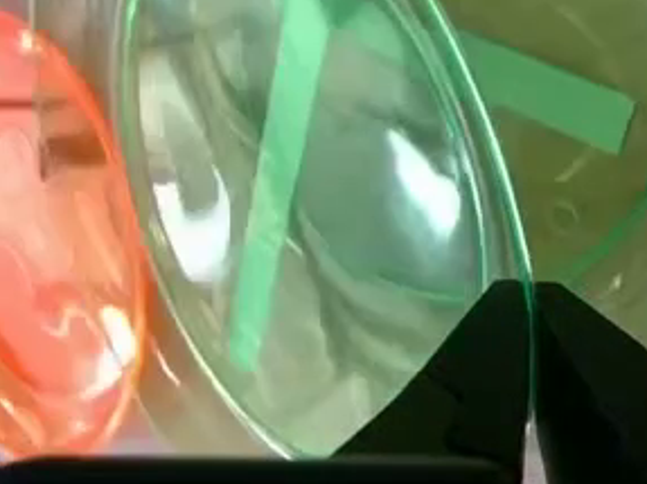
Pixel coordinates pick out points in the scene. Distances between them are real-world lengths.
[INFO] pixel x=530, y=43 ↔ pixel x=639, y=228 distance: 6cm
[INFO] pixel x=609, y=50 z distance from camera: 18cm
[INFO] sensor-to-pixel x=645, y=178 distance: 18cm
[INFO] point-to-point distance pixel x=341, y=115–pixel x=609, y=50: 8cm
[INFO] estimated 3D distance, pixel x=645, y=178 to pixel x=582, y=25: 4cm
